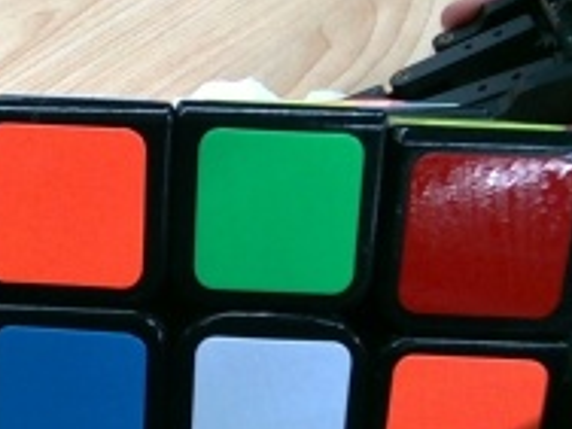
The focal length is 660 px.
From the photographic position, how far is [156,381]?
0.224ft

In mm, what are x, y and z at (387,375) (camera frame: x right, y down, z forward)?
(10, 17, 71)

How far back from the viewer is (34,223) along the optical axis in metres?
0.065

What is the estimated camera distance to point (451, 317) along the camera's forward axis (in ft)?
0.234

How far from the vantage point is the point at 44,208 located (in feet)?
0.211

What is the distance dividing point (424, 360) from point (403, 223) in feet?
0.048

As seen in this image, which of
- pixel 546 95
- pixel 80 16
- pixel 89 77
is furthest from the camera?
pixel 80 16

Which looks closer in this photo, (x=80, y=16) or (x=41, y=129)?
(x=41, y=129)

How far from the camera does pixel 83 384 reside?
0.221 feet

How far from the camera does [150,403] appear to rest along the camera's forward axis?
69 millimetres

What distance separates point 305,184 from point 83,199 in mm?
22

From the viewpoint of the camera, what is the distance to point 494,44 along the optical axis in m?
0.252

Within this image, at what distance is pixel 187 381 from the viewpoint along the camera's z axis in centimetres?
6.9

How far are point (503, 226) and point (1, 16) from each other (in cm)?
28.4

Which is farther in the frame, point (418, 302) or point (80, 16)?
point (80, 16)

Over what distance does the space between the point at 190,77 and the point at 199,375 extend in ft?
0.800

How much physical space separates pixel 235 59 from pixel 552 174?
0.259 m

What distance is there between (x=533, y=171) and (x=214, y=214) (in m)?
0.031

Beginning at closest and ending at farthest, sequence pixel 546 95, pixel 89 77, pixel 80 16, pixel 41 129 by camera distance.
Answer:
pixel 41 129 → pixel 546 95 → pixel 89 77 → pixel 80 16

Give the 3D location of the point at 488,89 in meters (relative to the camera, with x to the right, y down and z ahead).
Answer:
(0.064, -0.040, 0.233)

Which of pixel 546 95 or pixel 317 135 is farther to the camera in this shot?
pixel 546 95

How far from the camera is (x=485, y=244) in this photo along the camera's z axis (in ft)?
0.231

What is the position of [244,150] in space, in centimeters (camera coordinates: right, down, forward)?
(-0.4, -0.6, 6.6)
